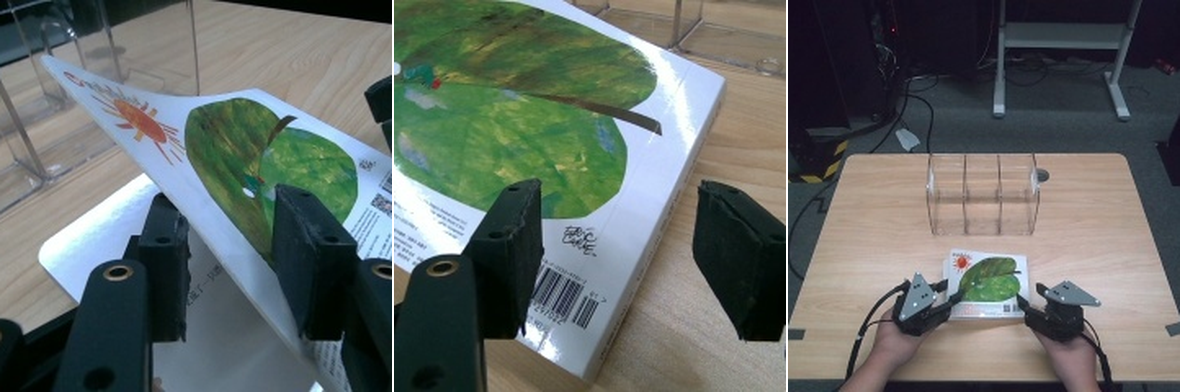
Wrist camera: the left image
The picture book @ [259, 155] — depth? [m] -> 0.173 meters.
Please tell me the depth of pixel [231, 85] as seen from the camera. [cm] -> 35.3 centimeters.
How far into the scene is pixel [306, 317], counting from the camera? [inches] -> 3.1 inches.
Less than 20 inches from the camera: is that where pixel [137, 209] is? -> Yep.
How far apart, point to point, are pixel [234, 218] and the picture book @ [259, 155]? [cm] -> 6.6 centimeters.
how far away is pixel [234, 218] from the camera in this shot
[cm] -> 11.6 centimeters.
